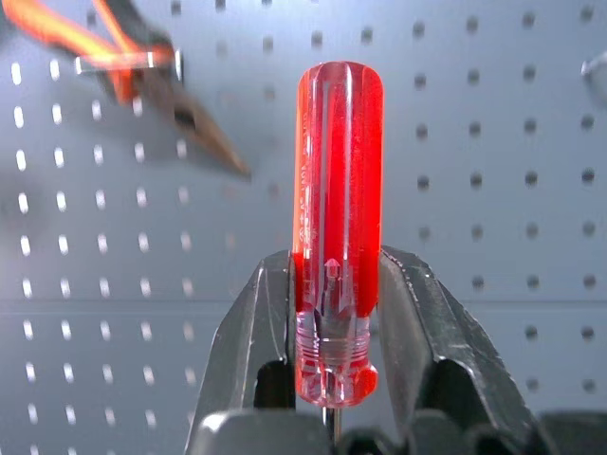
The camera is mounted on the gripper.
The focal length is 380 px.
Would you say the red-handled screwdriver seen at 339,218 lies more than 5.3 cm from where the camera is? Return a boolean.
true
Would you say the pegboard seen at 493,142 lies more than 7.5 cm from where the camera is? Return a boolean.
true
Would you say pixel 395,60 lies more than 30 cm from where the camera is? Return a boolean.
false
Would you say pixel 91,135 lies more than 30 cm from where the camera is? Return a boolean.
false
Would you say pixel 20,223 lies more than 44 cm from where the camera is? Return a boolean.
false
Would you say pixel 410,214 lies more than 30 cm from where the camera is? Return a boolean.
false
